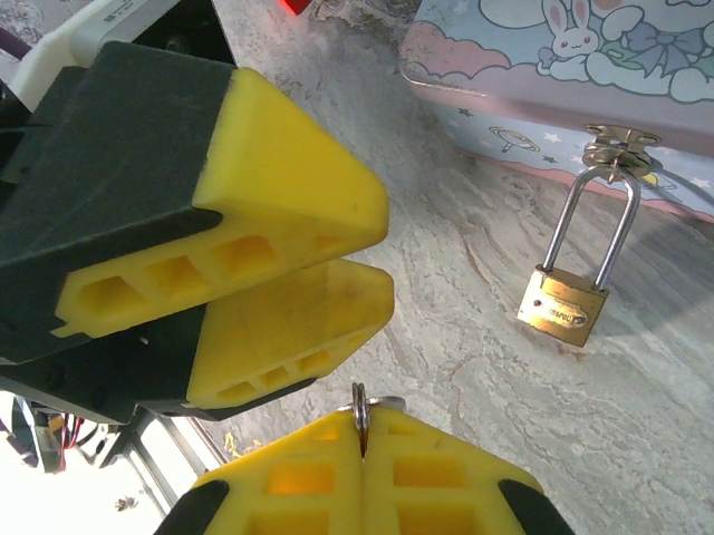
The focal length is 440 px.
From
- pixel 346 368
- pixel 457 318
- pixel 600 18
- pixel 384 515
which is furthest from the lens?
pixel 346 368

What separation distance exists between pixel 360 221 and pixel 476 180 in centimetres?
16.2

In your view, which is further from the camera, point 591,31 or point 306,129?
point 591,31

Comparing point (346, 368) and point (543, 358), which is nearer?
point (543, 358)

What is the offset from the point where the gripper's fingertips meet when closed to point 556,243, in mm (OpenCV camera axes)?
(80, -45, 85)

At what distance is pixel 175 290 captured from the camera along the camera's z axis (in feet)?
0.239

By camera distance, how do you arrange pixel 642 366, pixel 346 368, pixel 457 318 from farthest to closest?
pixel 346 368 → pixel 457 318 → pixel 642 366

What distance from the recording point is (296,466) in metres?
0.072

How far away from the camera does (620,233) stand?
0.165m

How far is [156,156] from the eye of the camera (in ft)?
0.227

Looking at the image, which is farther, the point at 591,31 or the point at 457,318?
the point at 457,318

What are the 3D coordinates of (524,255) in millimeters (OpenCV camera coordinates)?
(79, -5, 208)

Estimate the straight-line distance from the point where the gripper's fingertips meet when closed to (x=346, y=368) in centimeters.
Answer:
14.8

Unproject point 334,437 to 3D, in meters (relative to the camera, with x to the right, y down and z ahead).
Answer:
(-0.005, 0.031, 0.078)

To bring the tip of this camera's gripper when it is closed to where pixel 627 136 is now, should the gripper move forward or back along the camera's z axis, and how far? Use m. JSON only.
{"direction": "forward", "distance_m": 0.045}

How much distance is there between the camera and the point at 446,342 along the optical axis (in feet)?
0.713

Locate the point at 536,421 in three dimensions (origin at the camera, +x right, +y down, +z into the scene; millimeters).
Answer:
(78, 69, 192)

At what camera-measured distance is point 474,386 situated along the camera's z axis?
20.7 cm

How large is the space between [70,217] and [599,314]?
7.68 inches

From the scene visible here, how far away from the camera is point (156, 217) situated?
0.065m

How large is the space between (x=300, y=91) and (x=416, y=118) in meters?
0.093

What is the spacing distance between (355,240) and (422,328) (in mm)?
151

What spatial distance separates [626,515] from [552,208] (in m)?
0.132

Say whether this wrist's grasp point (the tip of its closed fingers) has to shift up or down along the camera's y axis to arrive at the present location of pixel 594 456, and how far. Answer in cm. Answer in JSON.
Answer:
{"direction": "down", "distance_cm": 4.3}

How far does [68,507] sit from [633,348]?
38.3cm

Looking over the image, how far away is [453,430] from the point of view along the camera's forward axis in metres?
0.207

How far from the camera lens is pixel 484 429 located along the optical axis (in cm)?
20.1
